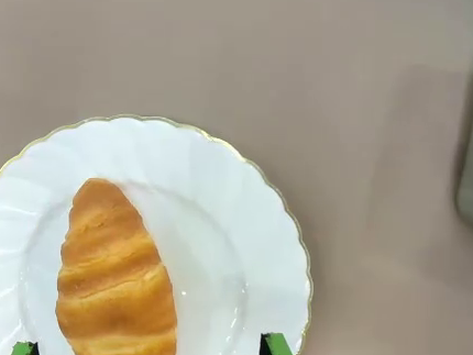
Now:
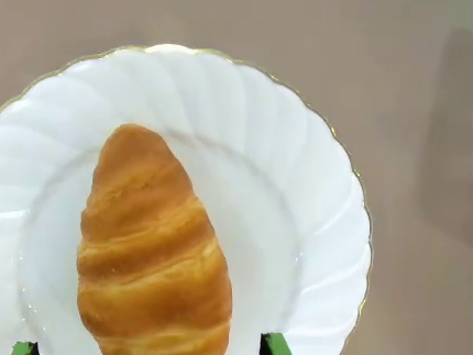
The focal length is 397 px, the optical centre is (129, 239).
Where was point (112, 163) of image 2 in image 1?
[79, 207]
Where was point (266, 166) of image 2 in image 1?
[210, 209]
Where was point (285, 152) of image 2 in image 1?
[225, 197]
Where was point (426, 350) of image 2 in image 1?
out of view
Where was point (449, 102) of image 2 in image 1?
[400, 141]
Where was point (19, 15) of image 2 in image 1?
[20, 91]
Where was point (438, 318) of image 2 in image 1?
[401, 348]
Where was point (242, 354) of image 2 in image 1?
out of view
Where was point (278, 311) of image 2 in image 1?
[228, 332]
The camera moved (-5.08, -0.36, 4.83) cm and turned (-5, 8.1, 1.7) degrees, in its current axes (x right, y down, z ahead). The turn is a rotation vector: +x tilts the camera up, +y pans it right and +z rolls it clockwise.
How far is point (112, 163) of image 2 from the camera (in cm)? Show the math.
In image 1: (79, 207)
Lens distortion: small
With the camera's turn undone = (79, 207) rotated by (5, -8.1, -1.7) degrees = (18, 173)
Parallax in x = 18 − 112 = -94 px
Pixels from centre = 18 − 129 = -111 px
Depth = (focal length × move right − pixels from centre × move ahead) / parallax = (397 × (-5.08) − (-111) × 4.83) / (-94) = (-2016.76 − (-536.13)) / (-94) = -1480.63 / (-94) = 15.8 cm
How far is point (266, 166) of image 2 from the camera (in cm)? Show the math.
In image 1: (210, 209)
Lens distortion: too large to triangulate
Estimated depth ≈ 17.7 cm
